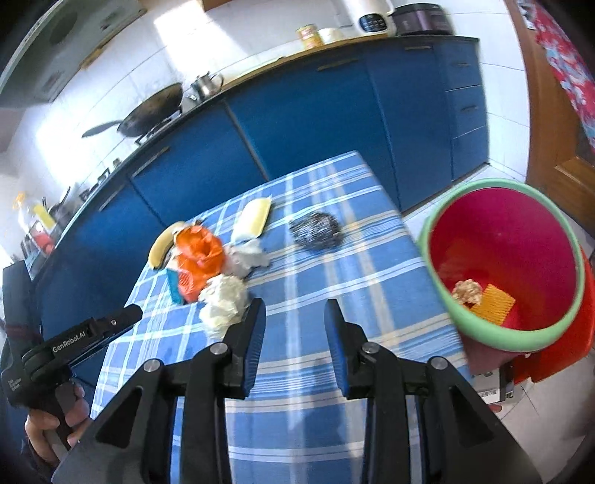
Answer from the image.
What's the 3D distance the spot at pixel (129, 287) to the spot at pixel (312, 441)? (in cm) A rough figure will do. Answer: 96
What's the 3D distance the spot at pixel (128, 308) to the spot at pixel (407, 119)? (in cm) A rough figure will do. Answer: 96
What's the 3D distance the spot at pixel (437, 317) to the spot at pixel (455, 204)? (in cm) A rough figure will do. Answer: 20
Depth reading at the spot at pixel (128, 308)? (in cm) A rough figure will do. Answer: 18
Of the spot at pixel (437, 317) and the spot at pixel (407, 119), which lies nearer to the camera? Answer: spot at pixel (437, 317)
